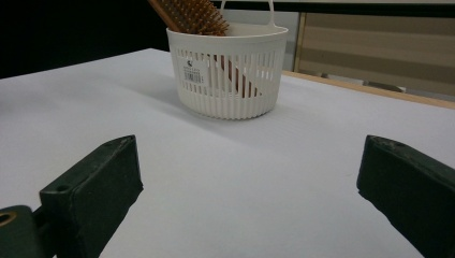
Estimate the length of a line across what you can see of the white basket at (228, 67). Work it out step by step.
True span ≈ 14.0 cm
Opposite edges: (177, 82), (283, 52)
Span in pixels = √((283 − 177)² + (82 − 52)²) = 110 px
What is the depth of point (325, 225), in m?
0.164
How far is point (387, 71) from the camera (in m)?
1.212
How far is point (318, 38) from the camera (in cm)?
134.1
